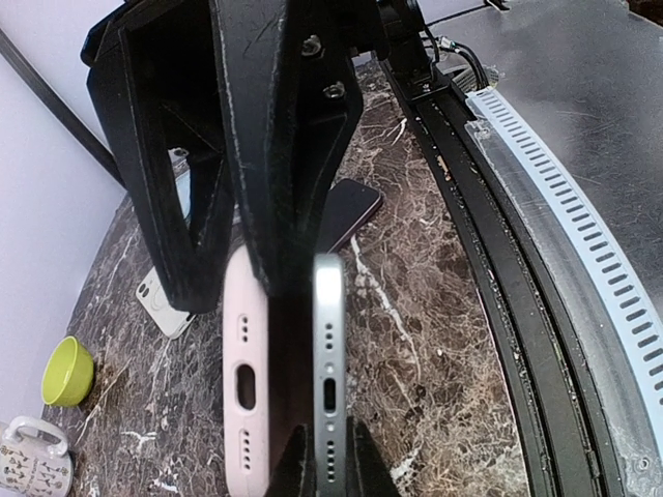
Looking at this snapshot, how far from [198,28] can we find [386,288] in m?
0.257

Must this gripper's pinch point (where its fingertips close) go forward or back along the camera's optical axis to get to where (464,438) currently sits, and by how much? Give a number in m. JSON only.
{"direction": "forward", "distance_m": 0.109}

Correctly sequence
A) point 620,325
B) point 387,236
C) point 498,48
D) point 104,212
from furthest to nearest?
point 104,212, point 498,48, point 387,236, point 620,325

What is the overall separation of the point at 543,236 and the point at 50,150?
0.974 m

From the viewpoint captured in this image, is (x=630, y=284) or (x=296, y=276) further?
(x=630, y=284)

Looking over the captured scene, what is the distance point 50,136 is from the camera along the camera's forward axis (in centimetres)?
67.4

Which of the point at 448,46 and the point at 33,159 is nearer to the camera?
the point at 448,46

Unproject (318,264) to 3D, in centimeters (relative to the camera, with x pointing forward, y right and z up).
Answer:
(8.2, -0.1, -0.3)

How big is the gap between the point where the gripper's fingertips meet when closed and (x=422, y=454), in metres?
0.157

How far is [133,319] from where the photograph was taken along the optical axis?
18.29 inches

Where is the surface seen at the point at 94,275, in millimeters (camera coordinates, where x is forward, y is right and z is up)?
(636, -476, -54)

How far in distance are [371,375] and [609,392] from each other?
0.178 m

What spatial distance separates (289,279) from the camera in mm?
82

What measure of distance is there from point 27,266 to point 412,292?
2.400 feet

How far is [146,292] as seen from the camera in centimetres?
46.7

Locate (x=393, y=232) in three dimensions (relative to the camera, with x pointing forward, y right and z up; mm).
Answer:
(339, 68, 17)

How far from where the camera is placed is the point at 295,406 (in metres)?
0.083

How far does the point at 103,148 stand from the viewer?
0.813 metres

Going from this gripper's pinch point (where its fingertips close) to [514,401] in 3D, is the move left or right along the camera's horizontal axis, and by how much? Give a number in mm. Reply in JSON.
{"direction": "right", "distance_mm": 125}

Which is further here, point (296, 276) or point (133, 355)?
point (133, 355)

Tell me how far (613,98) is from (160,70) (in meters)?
0.459

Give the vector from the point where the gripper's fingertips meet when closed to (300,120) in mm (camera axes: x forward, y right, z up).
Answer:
(20, -10, 97)

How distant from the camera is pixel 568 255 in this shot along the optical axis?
236 mm

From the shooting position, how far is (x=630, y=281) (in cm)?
19.7

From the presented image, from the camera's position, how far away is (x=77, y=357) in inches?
15.48

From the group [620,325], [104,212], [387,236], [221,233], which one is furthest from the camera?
[104,212]
